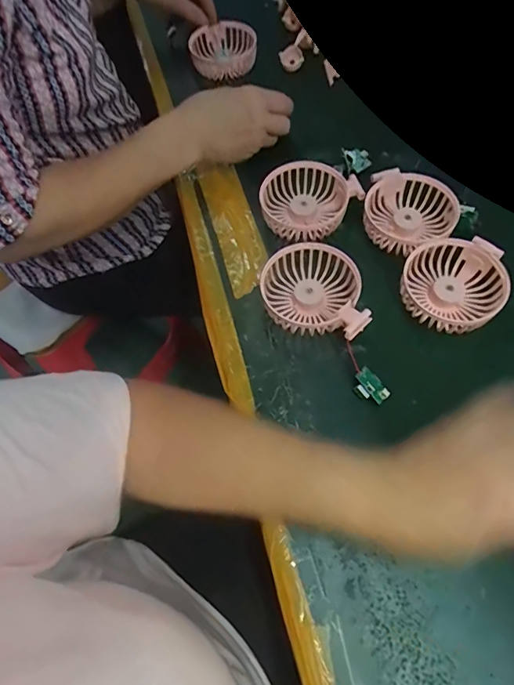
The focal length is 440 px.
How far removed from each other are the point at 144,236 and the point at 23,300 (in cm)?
25.8

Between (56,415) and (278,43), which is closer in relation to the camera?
(56,415)

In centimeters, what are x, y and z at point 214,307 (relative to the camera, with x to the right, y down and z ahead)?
(-4.2, -3.4, 42.8)

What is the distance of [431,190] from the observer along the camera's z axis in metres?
0.449

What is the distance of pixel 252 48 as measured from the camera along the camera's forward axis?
580mm

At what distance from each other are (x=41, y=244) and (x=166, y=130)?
17.0 centimetres

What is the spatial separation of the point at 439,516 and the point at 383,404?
0.120 meters

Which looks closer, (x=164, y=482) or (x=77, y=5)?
(x=164, y=482)

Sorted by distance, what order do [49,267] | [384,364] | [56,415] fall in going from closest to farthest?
[56,415] < [384,364] < [49,267]

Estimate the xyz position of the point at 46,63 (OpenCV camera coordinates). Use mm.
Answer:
(-196, -260, 408)

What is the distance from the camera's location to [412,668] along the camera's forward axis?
29.1 centimetres

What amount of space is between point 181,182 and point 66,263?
19.5cm

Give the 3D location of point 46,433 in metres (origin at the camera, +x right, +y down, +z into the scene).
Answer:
(-0.123, 0.053, 0.255)

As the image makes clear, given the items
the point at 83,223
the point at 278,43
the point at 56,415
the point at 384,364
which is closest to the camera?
the point at 56,415

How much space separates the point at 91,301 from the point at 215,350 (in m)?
0.386

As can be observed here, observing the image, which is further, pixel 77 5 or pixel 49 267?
pixel 49 267

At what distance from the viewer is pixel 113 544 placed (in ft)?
1.374

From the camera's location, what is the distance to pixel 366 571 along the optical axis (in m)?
0.319

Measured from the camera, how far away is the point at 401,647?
29.6 cm

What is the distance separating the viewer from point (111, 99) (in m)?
0.529

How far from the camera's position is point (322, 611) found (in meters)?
0.308

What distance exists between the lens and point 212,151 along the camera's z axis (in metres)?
0.470

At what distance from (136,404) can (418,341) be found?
0.256 metres
